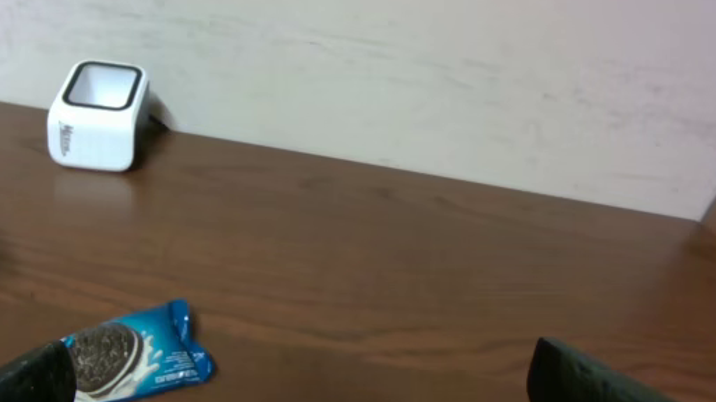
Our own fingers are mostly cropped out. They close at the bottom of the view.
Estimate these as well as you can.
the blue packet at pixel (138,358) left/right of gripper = left
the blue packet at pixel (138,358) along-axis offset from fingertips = 12.7 cm
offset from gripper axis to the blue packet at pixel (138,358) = 8.9 cm to the left, then 10.8 cm down
